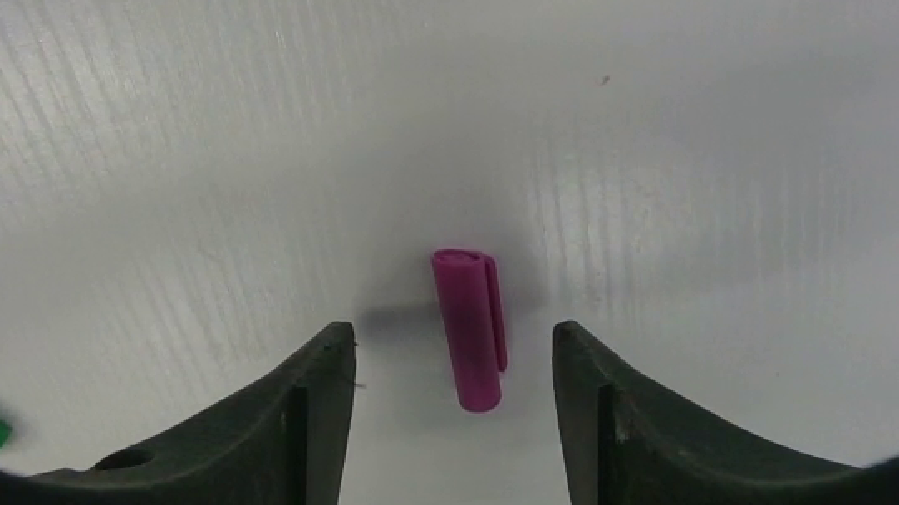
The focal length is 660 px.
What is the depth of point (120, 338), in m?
0.152
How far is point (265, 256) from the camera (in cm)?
14.8
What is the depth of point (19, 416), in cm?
15.7
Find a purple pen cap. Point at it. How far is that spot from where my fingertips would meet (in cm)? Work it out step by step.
Where the fingertips would meet: at (452, 335), depth: about 15.0 cm
Purple pen cap: at (467, 274), depth: about 14.6 cm
Ahead = object depth - fingertip depth = 14.6 - 15.0 = -0.4 cm
Right of the fingertips: about 0.3 cm
Down from the fingertips: about -1.4 cm
Total distance = sqrt(ahead^2 + right^2 + down^2) = sqrt((-0.4)^2 + 0.3^2 + (-1.4)^2) = 1.5 cm
